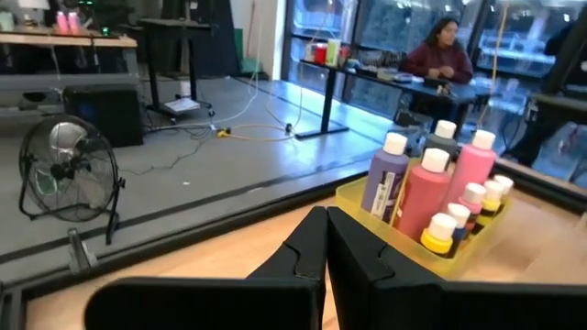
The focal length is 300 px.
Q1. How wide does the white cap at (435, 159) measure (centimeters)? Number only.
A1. 2.7

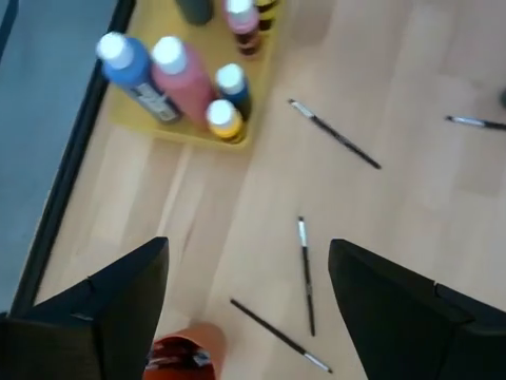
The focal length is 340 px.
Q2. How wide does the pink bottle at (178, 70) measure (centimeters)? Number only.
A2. 4.5

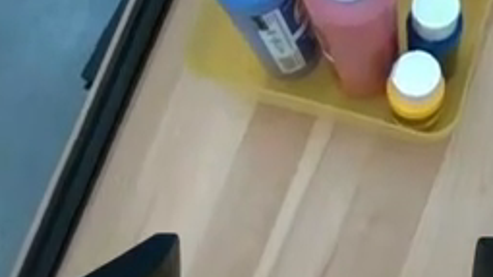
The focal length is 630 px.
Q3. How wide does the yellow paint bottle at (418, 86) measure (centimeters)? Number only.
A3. 3.1

